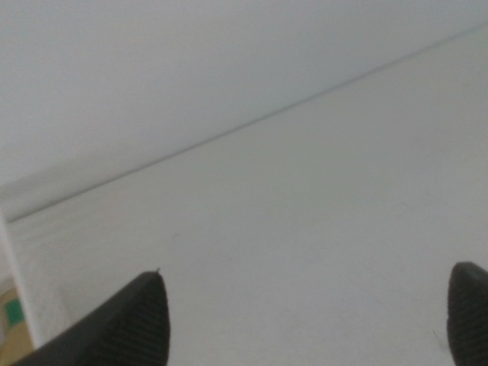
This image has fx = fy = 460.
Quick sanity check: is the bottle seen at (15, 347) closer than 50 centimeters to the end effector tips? Yes.
